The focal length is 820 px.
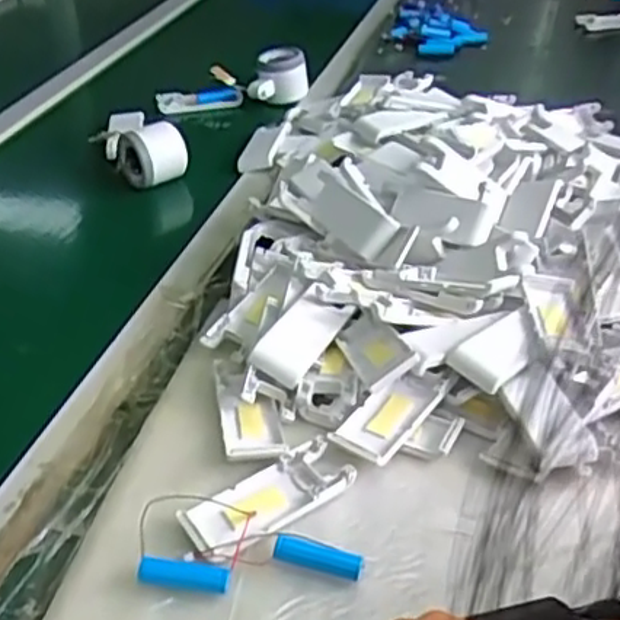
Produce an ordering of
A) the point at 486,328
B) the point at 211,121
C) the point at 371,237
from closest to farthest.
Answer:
the point at 486,328
the point at 371,237
the point at 211,121

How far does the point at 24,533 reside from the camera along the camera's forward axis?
0.48m

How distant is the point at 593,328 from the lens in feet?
1.93

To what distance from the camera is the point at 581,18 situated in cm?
129.2

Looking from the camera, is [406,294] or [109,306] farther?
[109,306]

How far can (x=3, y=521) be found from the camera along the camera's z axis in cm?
49.3

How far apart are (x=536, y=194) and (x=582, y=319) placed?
16.8 centimetres

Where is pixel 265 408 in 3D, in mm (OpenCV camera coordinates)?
(-30, 66, 554)

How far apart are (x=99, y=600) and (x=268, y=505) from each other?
108 mm

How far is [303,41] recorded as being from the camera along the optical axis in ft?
6.33

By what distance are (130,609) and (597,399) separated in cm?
31.3

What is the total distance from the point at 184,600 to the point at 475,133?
1.827 feet

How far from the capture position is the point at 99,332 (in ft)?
2.88

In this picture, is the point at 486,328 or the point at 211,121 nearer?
the point at 486,328

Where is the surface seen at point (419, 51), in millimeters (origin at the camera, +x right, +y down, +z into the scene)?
(154, -362, 1170)

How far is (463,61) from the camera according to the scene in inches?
46.39

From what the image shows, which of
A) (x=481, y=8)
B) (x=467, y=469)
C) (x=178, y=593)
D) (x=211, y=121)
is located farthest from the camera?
(x=481, y=8)

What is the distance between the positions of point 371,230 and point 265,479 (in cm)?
24.4

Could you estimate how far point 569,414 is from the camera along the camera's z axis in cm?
53.0

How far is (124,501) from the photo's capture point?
49.9 cm

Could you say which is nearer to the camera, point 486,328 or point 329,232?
point 486,328

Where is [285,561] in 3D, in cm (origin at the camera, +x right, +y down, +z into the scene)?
(-1.4, 14.2, 46.2)

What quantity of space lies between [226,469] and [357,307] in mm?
162
